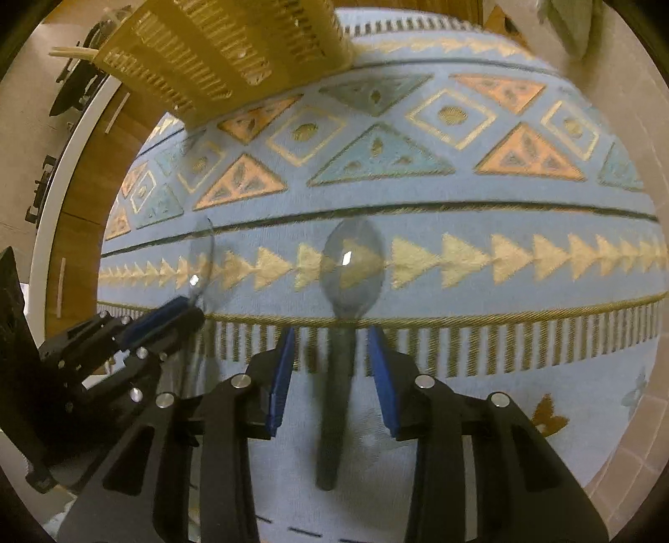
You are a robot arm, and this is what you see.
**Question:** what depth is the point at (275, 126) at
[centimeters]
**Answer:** 17.3 cm from the camera.

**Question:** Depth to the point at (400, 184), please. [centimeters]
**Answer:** About 13.7 cm.

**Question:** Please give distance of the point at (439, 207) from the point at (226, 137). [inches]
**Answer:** Somewhere around 7.2 in.

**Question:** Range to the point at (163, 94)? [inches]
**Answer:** Close to 6.0 in.

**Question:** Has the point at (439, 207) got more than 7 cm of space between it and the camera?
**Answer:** yes

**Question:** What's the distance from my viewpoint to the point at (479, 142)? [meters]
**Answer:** 0.126 m from the camera.

